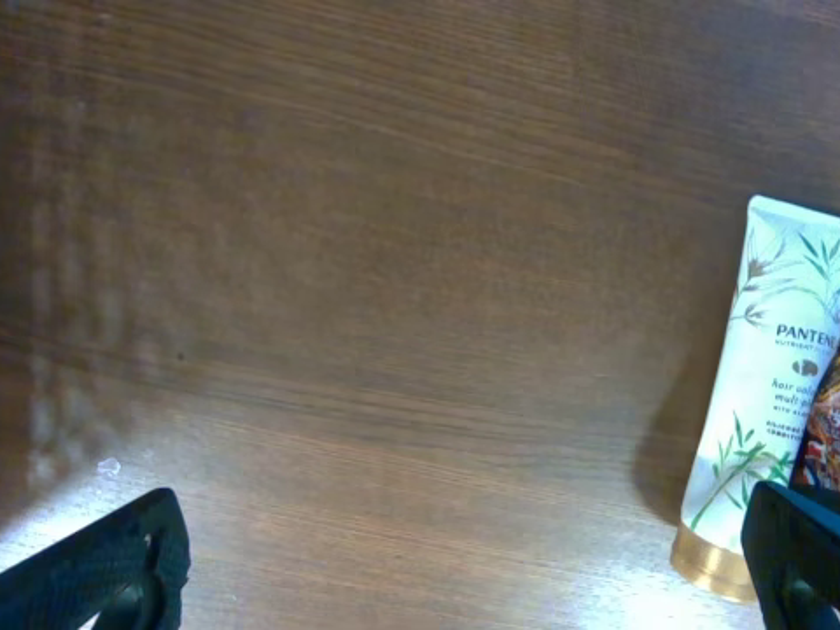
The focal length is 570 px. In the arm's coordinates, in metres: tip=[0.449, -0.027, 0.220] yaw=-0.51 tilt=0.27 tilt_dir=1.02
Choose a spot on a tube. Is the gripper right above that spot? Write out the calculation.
Tube: at (811, 252)
Going straight down, the gripper lands at: (463, 298)
Gap right in the image ≈ 0.182 m
Gap up in the image ≈ 0.029 m
Image right, in the arm's axes = (cos(yaw), sin(yaw)) = (cos(-0.51), sin(-0.51)) = (0.873, -0.488)
Image up, in the arm's axes = (-sin(yaw), cos(yaw)) = (0.488, 0.873)
Move = gap right * image right + gap up * image up = 0.182 * (0.873, -0.488) + 0.029 * (0.488, 0.873) = (0.173, -0.063) m
Target = tip + move = (0.449, -0.027) + (0.173, -0.063) = (0.622, -0.090) m
Length of the move = sqrt(0.173^2 + (-0.063)^2) = 0.184 m
Lined up (within 0.02 m)? 0.184 >= 0.02, so no
